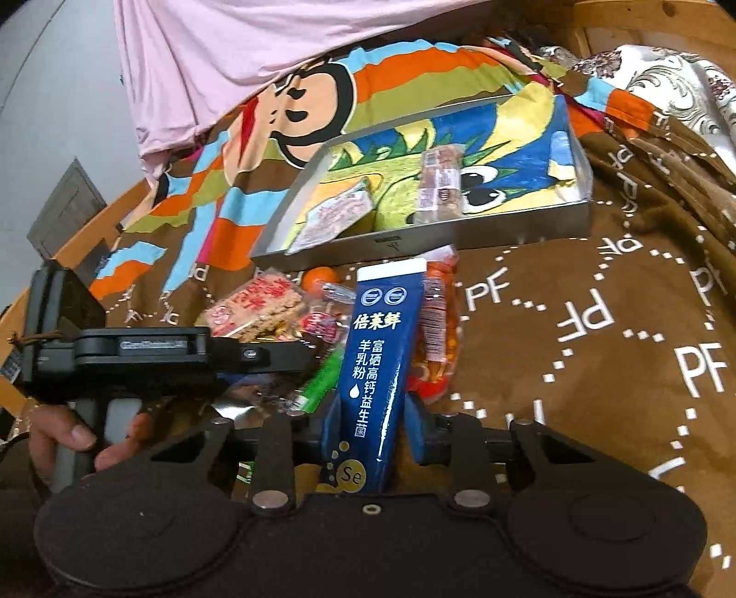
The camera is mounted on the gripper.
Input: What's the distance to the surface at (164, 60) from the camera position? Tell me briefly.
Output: It's roughly 65.0 centimetres from the lens.
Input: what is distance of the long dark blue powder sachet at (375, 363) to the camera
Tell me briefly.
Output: Maybe 14.9 centimetres.
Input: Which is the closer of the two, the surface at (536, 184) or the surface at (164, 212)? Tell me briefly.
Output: The surface at (536, 184) is nearer the lens.
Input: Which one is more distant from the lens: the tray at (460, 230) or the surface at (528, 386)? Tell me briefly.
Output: It's the tray at (460, 230).
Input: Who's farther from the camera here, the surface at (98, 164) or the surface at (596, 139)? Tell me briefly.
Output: The surface at (98, 164) is the farther one.
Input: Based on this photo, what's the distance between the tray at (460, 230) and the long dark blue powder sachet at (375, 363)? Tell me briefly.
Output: They're about 14.8 centimetres apart.
